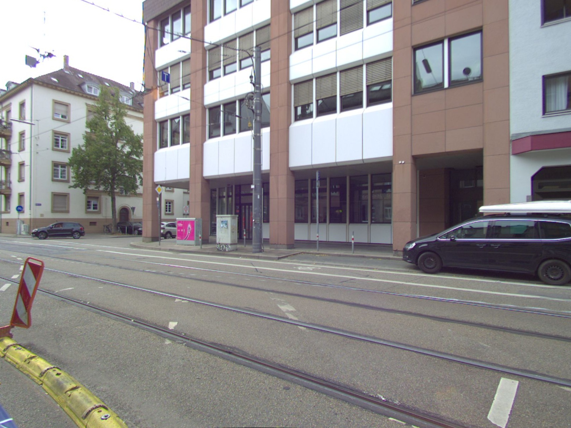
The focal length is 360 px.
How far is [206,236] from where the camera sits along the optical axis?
2058 cm

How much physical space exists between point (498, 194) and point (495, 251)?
313 cm

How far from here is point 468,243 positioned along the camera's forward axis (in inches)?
408

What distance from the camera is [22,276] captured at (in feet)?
29.3

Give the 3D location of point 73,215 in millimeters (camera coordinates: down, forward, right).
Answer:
(182, 37007, -23029)

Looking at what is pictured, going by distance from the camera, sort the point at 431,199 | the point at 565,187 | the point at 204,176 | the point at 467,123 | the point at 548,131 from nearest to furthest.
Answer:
the point at 548,131 → the point at 467,123 → the point at 565,187 → the point at 431,199 → the point at 204,176

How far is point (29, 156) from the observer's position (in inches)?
1354

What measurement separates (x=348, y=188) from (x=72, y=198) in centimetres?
3167

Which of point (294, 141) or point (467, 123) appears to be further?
point (294, 141)

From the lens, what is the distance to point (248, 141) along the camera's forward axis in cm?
1846

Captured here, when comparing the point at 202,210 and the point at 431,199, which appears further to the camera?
the point at 202,210

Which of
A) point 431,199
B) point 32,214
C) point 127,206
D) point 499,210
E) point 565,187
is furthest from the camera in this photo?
point 127,206

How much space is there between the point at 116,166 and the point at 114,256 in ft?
68.3

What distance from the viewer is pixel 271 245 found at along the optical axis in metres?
19.9

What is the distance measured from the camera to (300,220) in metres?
22.0

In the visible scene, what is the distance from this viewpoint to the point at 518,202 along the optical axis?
11921mm

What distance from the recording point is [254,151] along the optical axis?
1822cm

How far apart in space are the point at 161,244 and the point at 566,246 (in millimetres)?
19512

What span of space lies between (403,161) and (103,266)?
1138 centimetres

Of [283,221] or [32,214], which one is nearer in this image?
[283,221]

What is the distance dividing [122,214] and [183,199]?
1109 centimetres

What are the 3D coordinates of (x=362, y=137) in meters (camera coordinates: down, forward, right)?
(-3.08, 14.98, 3.15)

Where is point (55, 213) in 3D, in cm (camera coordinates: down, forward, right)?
(-1, 3549, -2397)
